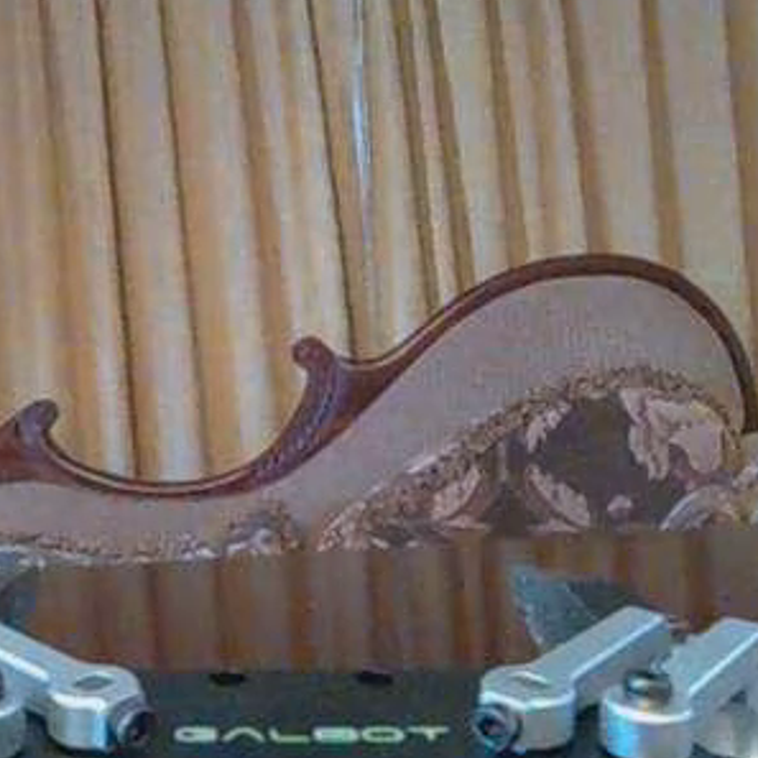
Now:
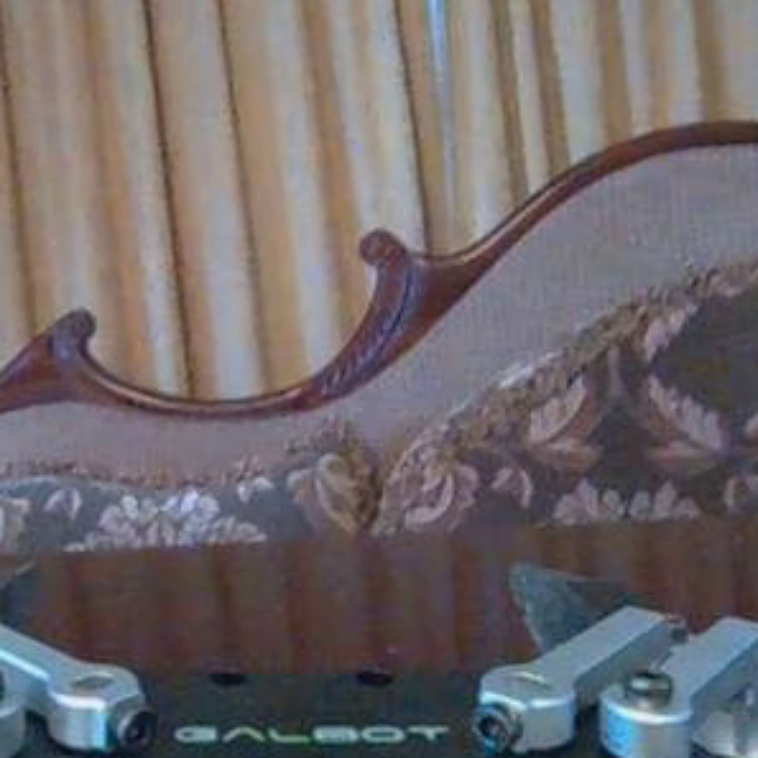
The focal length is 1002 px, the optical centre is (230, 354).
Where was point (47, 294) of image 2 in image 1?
[8, 386]
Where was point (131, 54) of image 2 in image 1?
[93, 175]
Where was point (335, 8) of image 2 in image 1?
[274, 143]
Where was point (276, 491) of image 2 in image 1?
[217, 560]
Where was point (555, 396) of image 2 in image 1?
[454, 480]
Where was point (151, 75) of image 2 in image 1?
[111, 193]
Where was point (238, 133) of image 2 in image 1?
[187, 247]
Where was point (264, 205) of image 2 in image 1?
[208, 311]
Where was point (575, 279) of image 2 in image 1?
[473, 383]
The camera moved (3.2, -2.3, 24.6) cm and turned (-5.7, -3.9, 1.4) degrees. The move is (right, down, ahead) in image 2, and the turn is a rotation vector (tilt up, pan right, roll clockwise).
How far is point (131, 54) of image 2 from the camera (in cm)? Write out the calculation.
Same point in image 1: (93, 175)
Lens distortion: small
Corrected for the turn = (93, 175) rotated by (5.7, 3.9, -1.4) degrees = (154, 74)
Disparity in x = 154 - 131 = 23 px
Pixels from centre = 154 - 230 = -76 px
Depth = (focal length · move right - pixels from centre · move ahead) / disparity = (1002 · 3.2 - (-76) · 24.6) / 23 = (3206.4 - (-1869.6)) / 23 = 5076 / 23 = 220.7 cm
